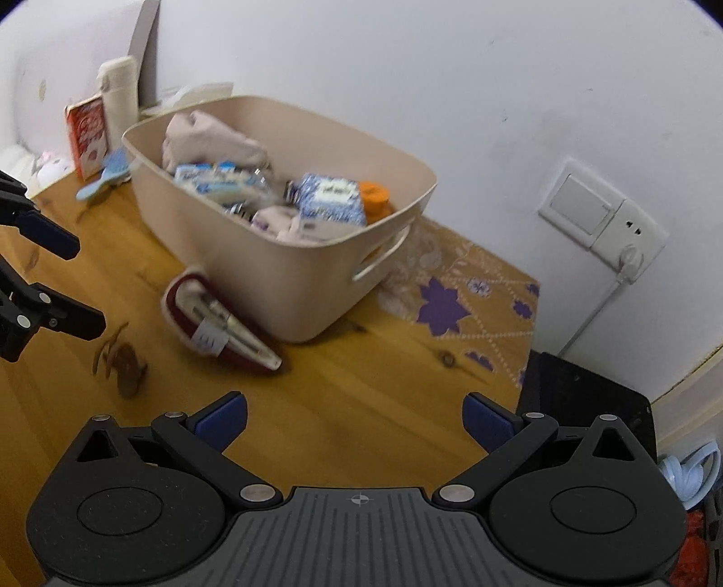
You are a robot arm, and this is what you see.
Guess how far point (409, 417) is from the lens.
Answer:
10.4 in
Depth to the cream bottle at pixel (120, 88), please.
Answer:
12.5 in
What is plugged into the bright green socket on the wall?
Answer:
The socket is white; a white plug is in it.
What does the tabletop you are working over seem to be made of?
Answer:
Wood, or something wood-like.
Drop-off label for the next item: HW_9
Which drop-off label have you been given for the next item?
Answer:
The drop-off label for the next item is HW_9.
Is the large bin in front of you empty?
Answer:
No, it has things in it.
